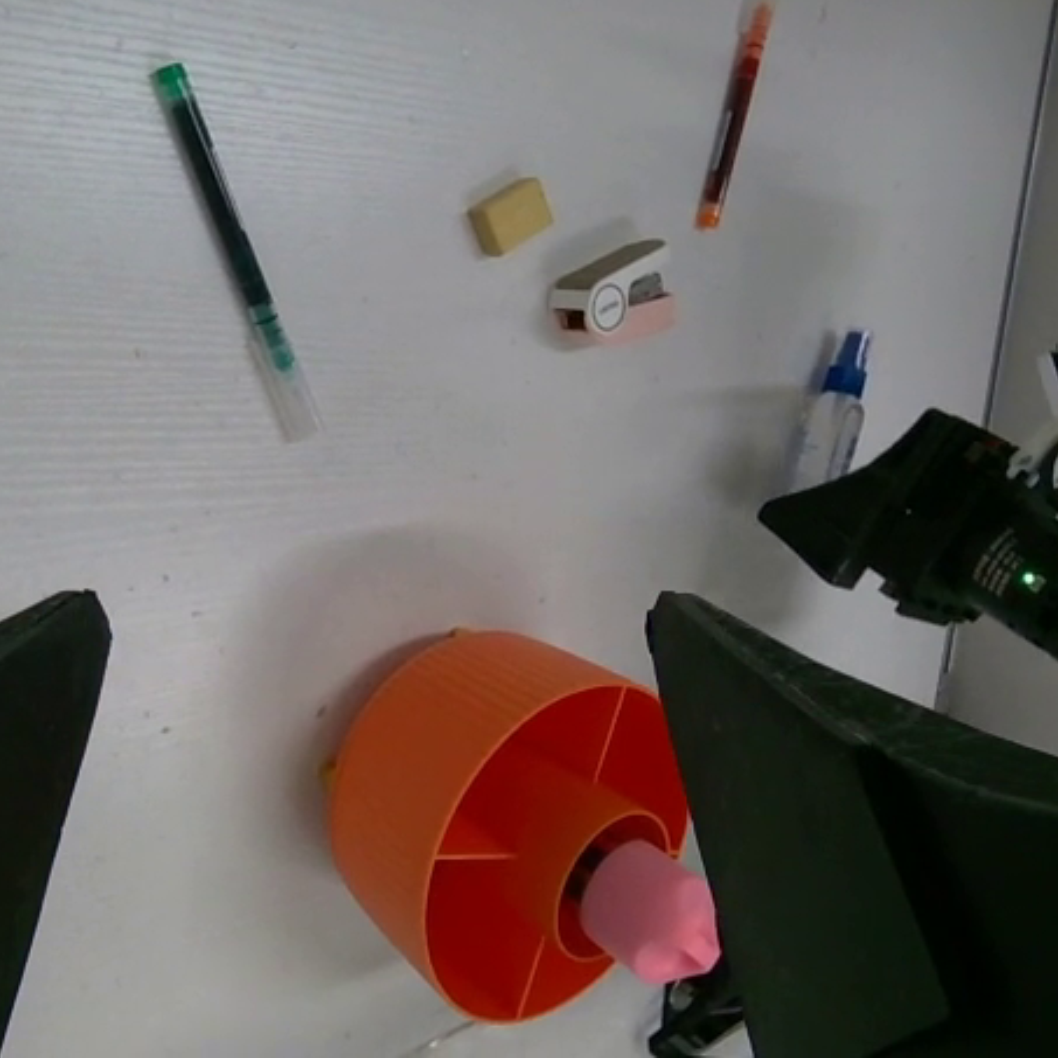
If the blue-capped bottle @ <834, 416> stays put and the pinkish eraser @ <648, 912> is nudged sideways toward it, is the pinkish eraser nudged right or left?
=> Right.
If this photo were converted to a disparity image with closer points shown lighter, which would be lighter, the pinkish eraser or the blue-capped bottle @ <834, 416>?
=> The pinkish eraser.
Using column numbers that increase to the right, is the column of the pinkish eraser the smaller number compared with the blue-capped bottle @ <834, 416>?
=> Yes.
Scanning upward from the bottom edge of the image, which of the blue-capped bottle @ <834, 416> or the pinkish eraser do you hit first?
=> The pinkish eraser.
